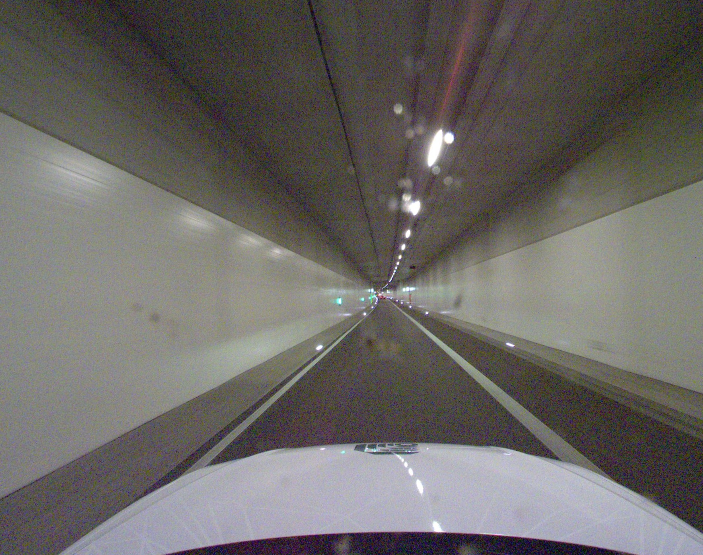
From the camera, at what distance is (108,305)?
4444 millimetres

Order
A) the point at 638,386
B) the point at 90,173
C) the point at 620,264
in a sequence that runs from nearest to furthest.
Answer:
1. the point at 90,173
2. the point at 638,386
3. the point at 620,264

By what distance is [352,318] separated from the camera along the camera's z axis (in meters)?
29.9

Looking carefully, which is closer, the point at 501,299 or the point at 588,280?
the point at 588,280

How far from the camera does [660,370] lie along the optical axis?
6.02 m

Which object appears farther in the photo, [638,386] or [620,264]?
[620,264]

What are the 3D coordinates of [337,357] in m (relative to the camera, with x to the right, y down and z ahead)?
(-0.35, 2.07, 10.07)

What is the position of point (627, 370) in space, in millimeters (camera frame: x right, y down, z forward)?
(5201, 1738, 6905)

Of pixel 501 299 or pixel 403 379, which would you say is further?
pixel 501 299

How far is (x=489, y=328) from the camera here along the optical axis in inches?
660

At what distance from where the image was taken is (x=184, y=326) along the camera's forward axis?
5.95m

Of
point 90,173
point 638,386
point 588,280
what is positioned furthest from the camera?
point 588,280

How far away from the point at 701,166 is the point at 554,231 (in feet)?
15.9

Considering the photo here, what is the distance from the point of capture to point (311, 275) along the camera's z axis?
1578 centimetres

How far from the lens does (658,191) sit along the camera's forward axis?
6.05 metres

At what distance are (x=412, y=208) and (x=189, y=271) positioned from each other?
10.7 metres

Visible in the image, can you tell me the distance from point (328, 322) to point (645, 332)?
14.8 meters

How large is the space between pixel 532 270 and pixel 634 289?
4984mm

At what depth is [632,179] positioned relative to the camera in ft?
22.1

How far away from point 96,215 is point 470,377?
20.3ft

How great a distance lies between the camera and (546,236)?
415 inches

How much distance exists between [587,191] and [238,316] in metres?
7.92

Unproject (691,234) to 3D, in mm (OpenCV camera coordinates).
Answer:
(4955, -615, 5340)
